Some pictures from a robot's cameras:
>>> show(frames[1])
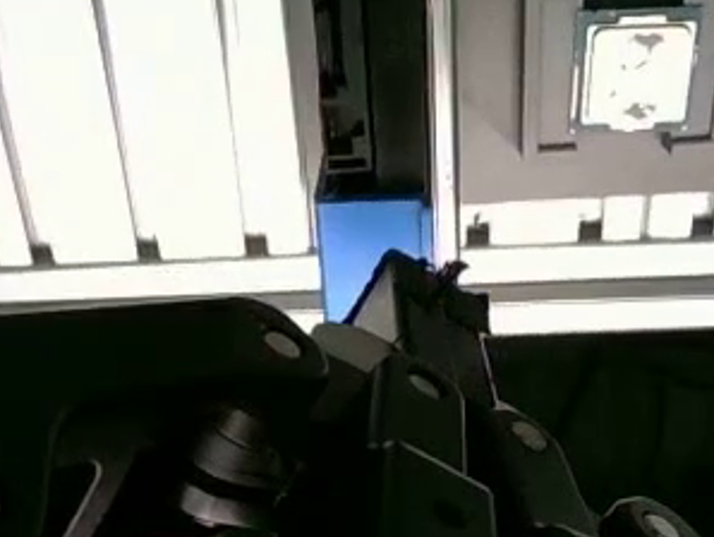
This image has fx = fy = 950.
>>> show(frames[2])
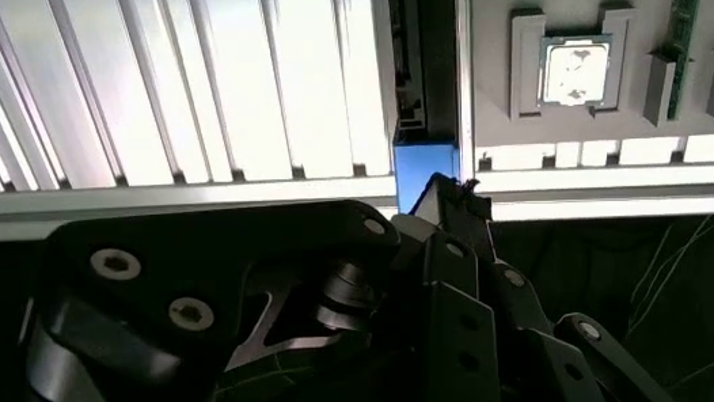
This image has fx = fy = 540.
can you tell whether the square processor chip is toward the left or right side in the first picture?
right
